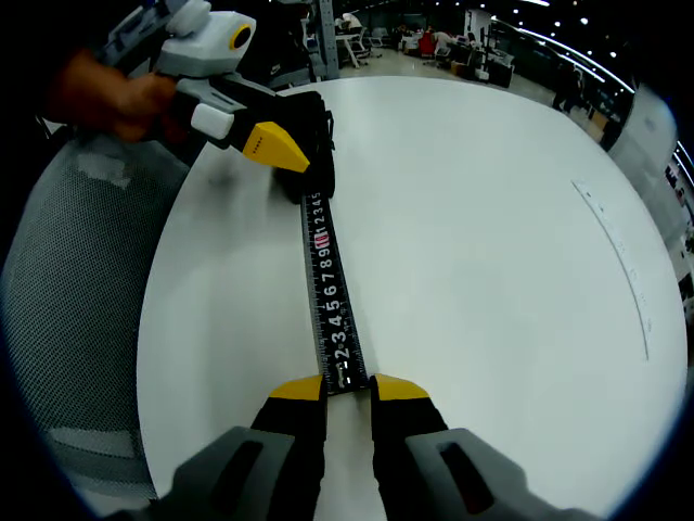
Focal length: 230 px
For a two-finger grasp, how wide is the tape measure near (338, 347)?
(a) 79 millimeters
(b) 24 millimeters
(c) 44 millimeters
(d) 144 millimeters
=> b
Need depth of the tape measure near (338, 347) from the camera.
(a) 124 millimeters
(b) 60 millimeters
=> a
